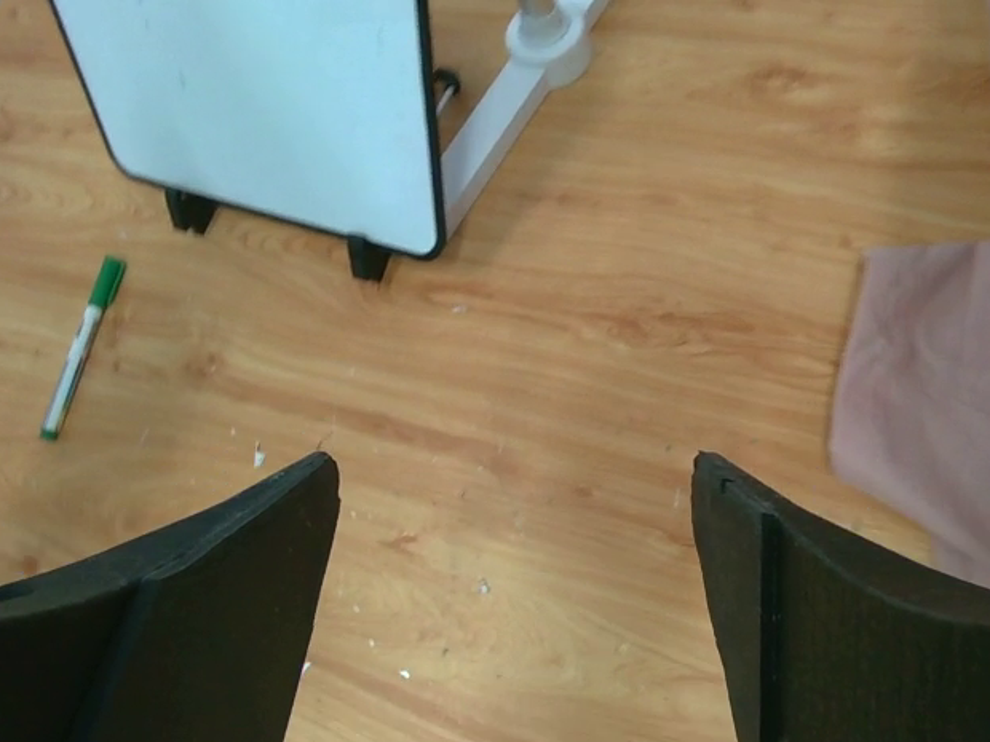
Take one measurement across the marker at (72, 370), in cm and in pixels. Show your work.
Actual span ≈ 13.7 cm
Edges: (45, 437), (117, 259)
Apparent span = √((117 - 45)² + (437 - 259)²) = 192 px
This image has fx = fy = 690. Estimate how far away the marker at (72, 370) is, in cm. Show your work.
Distance = focal length × actual span / apparent span = 690 × 13.7 / 192 = 49.2 cm
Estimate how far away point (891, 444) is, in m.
0.351
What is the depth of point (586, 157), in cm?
45.7
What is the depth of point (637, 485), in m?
0.381
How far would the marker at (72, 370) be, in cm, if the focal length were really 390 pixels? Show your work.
Distance = focal length × actual span / apparent span = 390 × 13.7 / 192 = 27.8 cm
